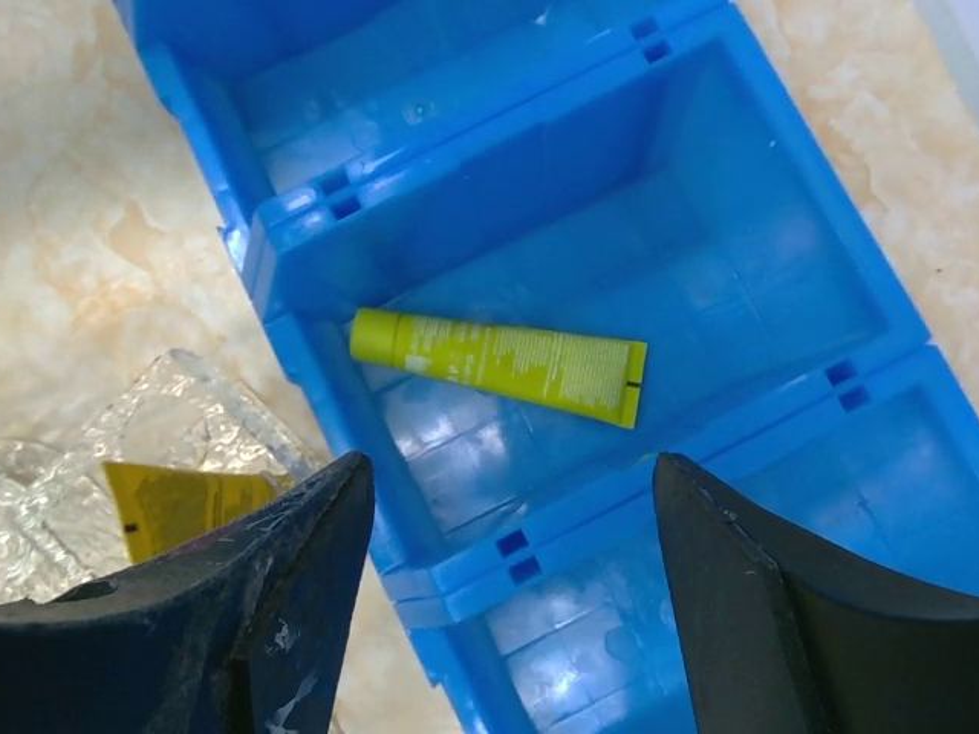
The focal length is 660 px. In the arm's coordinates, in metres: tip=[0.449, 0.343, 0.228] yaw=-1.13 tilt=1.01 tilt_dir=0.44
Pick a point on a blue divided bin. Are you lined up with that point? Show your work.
Blue divided bin: pixel (635, 213)
Spot straight below the gripper: (523, 462)
Offset right in the picture ≈ 0.061 m
Offset up in the picture ≈ 0.134 m
Picture right, in the arm's axes = (cos(yaw), sin(yaw)) = (cos(-1.13), sin(-1.13)) = (0.427, -0.904)
Picture up, in the arm's axes = (-sin(yaw), cos(yaw)) = (0.904, 0.427)
Move = offset right × picture right + offset up × picture up = 0.061 × (0.427, -0.904) + 0.134 × (0.904, 0.427) = (0.147, 0.002) m
New position = tip + move = (0.449, 0.343) + (0.147, 0.002) = (0.596, 0.345) m
Length of the move = √(0.147² + 0.002²) = 0.147 m
Lined up (within 0.02 m)? 0.147 ≥ 0.02, so no
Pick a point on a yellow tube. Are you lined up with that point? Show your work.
Yellow tube: pixel (572, 373)
Spot straight below the gripper: (523, 462)
Offset right in the picture ≈ 0.025 m
Offset up in the picture ≈ 0.044 m
Picture right, in the arm's axes = (cos(yaw), sin(yaw)) = (cos(-1.13), sin(-1.13)) = (0.427, -0.904)
Picture up, in the arm's axes = (-sin(yaw), cos(yaw)) = (0.904, 0.427)
Move = offset right × picture right + offset up × picture up = 0.025 × (0.427, -0.904) + 0.044 × (0.904, 0.427) = (0.050, -0.004) m
New position = tip + move = (0.449, 0.343) + (0.050, -0.004) = (0.499, 0.339) m
Length of the move = √(0.050² + (-0.004)²) = 0.050 m
Lined up (within 0.02 m)? 0.050 ≥ 0.02, so no
